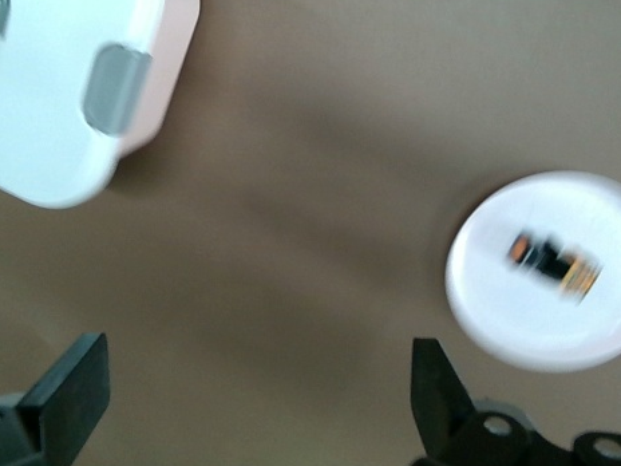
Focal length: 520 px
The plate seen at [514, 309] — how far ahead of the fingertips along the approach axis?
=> Around 31.9 centimeters to go.
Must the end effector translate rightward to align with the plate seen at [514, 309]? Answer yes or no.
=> yes
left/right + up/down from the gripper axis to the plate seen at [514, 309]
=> It's 22.2 centimeters right and 12.1 centimeters down in the gripper's frame.
